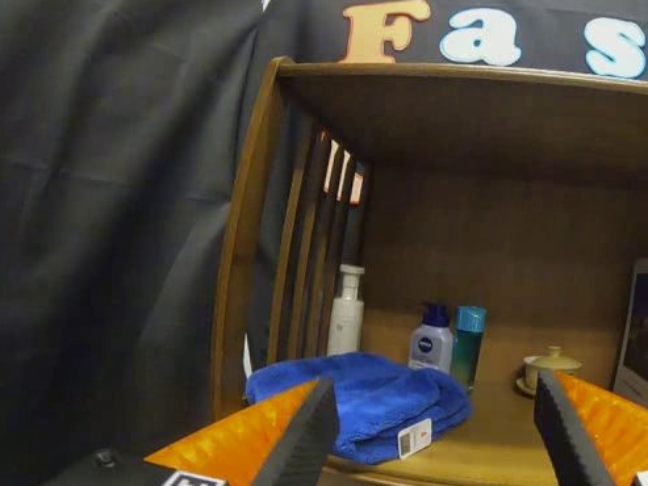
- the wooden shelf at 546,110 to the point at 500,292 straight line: 41.2 cm
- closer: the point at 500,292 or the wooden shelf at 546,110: the wooden shelf at 546,110
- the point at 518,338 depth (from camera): 66.0 cm
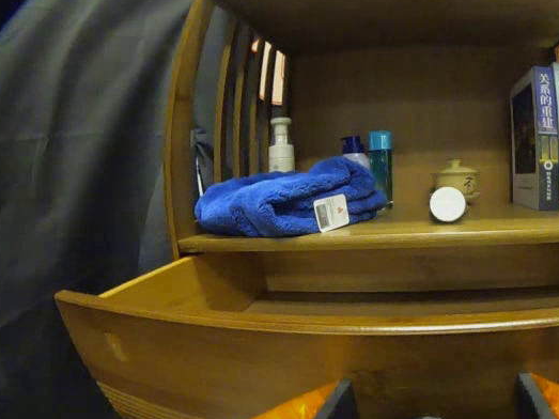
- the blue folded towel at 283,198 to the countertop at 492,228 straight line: 21.1 cm
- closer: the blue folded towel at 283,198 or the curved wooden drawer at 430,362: the curved wooden drawer
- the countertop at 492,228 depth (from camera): 28.8 cm
